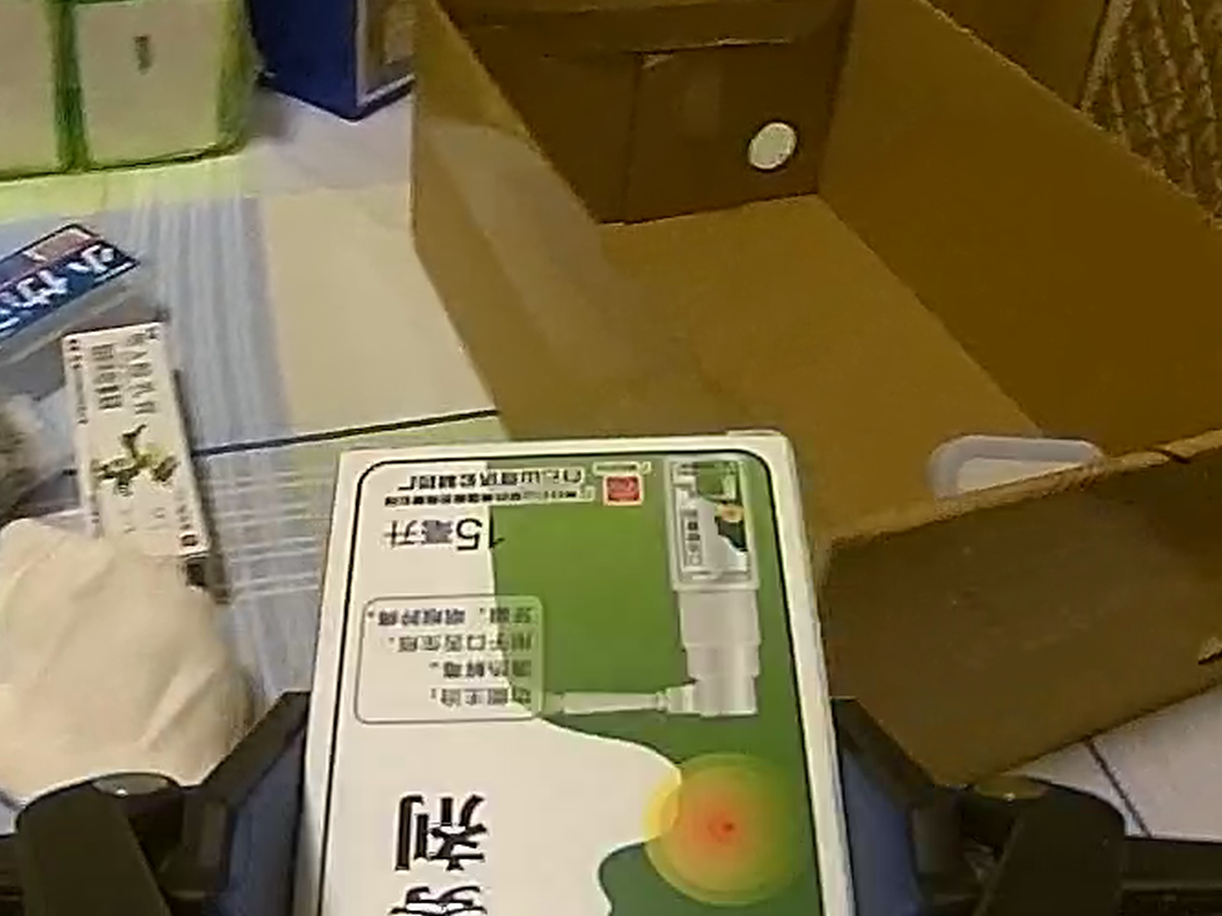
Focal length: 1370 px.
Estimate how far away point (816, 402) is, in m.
0.557
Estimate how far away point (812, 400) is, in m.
0.560
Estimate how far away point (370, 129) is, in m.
0.706
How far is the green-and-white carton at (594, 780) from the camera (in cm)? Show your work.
True span ≈ 5.3 cm
Opposite edges: (308, 770), (835, 789)
Apparent span = √((835 − 308)² + (789 − 770)²) = 527 px
Distance = focal length × true span / apparent span = 1370 × 5.3 / 527 = 13.8 cm
